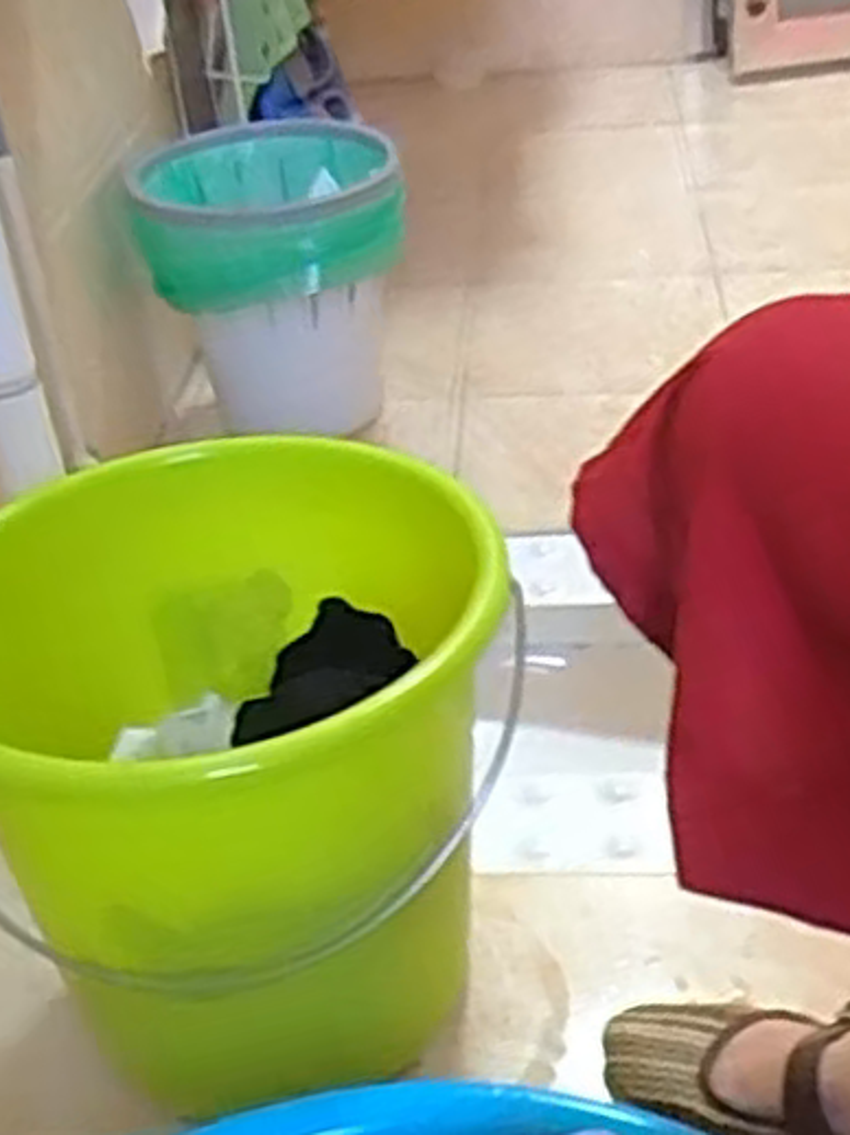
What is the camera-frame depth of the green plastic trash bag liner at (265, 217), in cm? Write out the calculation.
Opposite edges: (131, 235), (404, 181)
Real size across the view ≈ 26.3 cm
Apparent size = √((404 − 131)² + (235 − 181)²) = 278 px
Focal length ≈ 1400 px
Depth = focal length × real size ÷ apparent size = 1400 × 26.3 ÷ 278 = 132.4 cm
